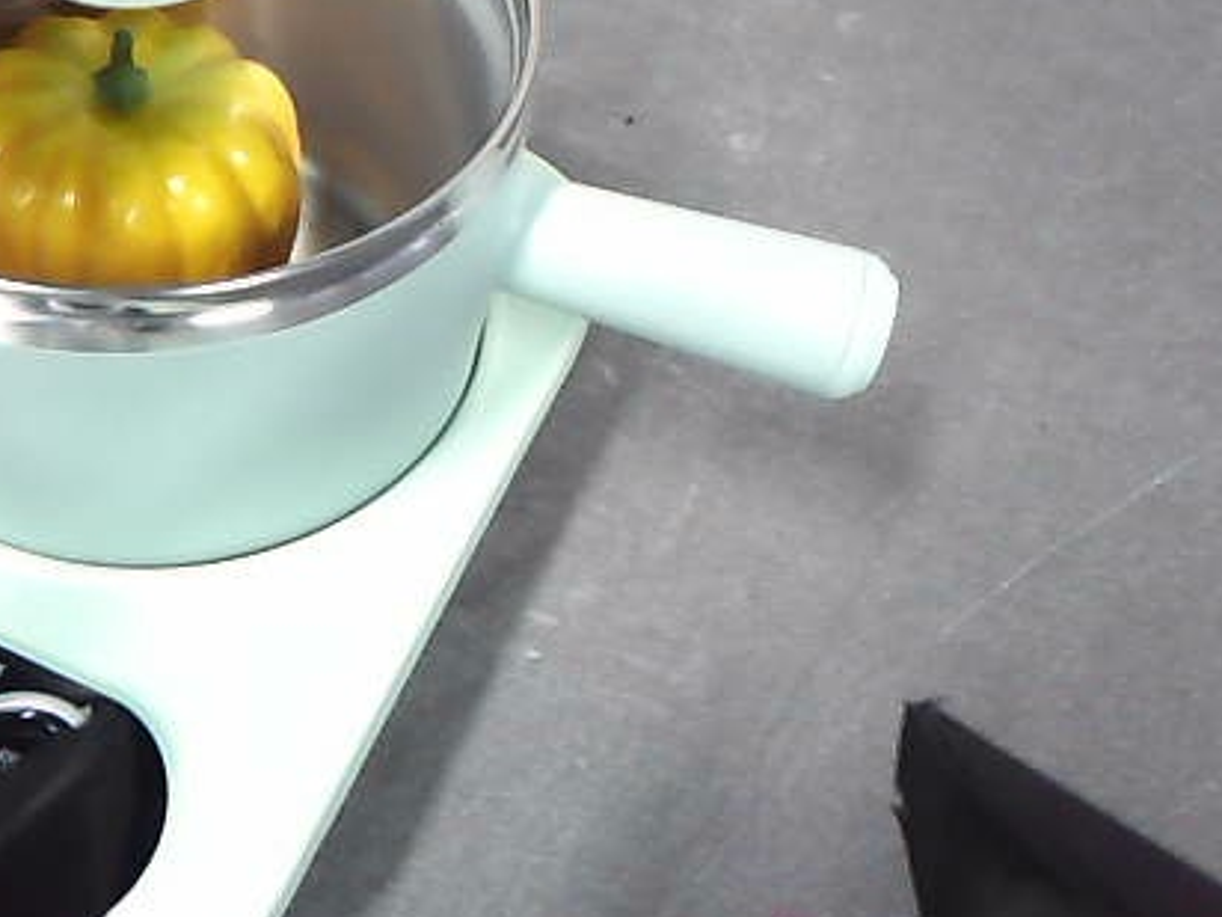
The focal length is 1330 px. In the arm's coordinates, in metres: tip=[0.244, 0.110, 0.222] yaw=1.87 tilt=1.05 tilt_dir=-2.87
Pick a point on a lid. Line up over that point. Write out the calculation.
Lid: at (387, 4)
Spot straight below the gripper: below the image
Offset right in the image: about -0.026 m
Offset up in the image: about 0.206 m
Image right, in the arm's axes = (cos(yaw), sin(yaw)) = (cos(1.87), sin(1.87)) = (-0.295, 0.956)
Image up, in the arm's axes = (-sin(yaw), cos(yaw)) = (-0.956, -0.295)
Move = offset right * image right + offset up * image up = -0.026 * (-0.295, 0.956) + 0.206 * (-0.956, -0.295) = (-0.189, -0.086) m
Goal = tip + move = (0.244, 0.110) + (-0.189, -0.086) = (0.055, 0.024) m
Length of the move = sqrt((-0.189)^2 + (-0.086)^2) = 0.208 m
Lined up already (within 0.02 m)? 0.208 >= 0.02, so no
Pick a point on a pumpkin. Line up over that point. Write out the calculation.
Pumpkin: at (123, 170)
Spot straight below the gripper: below the image
Offset right in the image: about -0.078 m
Offset up in the image: about 0.163 m
Image right, in the arm's axes = (cos(yaw), sin(yaw)) = (cos(1.87), sin(1.87)) = (-0.295, 0.956)
Image up, in the arm's axes = (-sin(yaw), cos(yaw)) = (-0.956, -0.295)
Move = offset right * image right + offset up * image up = -0.078 * (-0.295, 0.956) + 0.163 * (-0.956, -0.295) = (-0.133, -0.123) m
Goal = tip + move = (0.244, 0.110) + (-0.133, -0.123) = (0.111, -0.013) m
Length of the move = sqrt((-0.133)^2 + (-0.123)^2) = 0.181 m
Lined up already (within 0.02 m)? 0.181 >= 0.02, so no
